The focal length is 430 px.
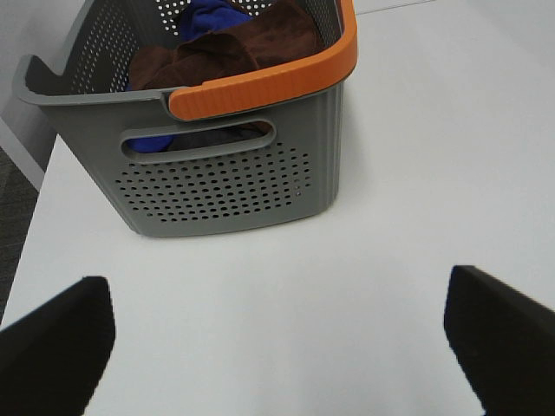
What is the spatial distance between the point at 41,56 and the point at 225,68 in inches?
12.01

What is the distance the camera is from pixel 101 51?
483mm

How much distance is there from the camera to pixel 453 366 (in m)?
0.335

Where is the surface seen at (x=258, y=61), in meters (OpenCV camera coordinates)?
(-0.020, -0.151, 0.510)

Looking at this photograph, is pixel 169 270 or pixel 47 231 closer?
pixel 169 270

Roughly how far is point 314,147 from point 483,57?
36.7 cm

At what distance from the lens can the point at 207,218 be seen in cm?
41.5

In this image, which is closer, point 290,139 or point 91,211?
point 290,139

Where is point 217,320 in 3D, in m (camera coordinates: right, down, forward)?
(-0.052, 0.117, 0.384)

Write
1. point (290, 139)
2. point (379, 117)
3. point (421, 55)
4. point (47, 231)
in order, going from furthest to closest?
point (421, 55) > point (379, 117) > point (47, 231) > point (290, 139)

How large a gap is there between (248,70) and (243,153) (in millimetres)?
185

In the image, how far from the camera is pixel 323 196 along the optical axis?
0.420 meters

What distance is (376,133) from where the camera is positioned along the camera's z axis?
51.5 centimetres

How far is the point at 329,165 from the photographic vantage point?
392 mm

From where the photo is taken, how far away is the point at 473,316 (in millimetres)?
107

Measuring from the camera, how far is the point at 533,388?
85mm

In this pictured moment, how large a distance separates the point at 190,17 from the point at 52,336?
22.80 inches

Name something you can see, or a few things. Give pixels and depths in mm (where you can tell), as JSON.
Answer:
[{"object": "dark reddish-brown terry towel", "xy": [226, 52], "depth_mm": 501}, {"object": "bright blue crumpled cloth", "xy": [212, 13]}]
